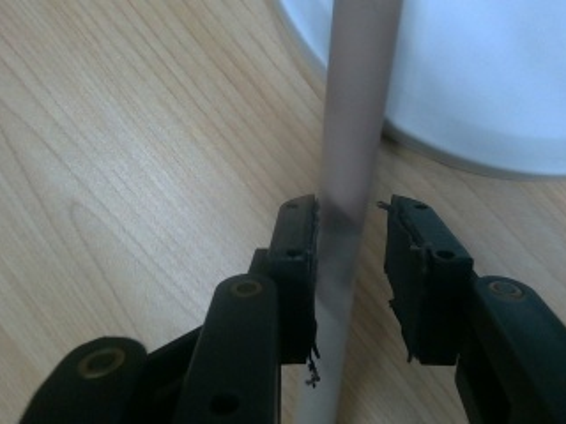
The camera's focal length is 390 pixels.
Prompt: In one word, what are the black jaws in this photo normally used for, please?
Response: Gripping

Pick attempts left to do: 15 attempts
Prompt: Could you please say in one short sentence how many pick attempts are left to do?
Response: There are 15 attempts left to do.

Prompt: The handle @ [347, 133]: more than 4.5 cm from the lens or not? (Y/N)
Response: Y

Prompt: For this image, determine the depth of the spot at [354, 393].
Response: roughly 13.7 cm

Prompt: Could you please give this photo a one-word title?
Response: Gripper

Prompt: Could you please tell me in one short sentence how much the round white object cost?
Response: Sorry, I can't tell its price from the photo.

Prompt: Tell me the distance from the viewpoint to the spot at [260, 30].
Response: roughly 14.2 cm

